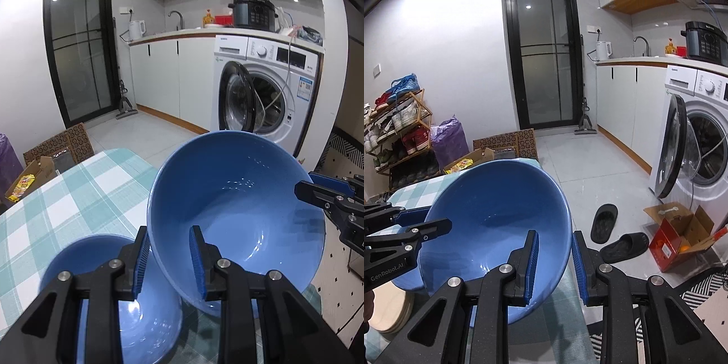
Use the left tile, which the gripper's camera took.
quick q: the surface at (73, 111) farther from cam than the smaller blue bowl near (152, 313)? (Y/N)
Y
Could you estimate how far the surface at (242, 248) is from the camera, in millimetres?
~176mm
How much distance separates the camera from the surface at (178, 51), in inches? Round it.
~42in
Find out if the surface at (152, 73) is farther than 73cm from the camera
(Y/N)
Y
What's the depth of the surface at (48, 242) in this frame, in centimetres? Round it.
~26cm
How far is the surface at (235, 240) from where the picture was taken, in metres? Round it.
~0.18m
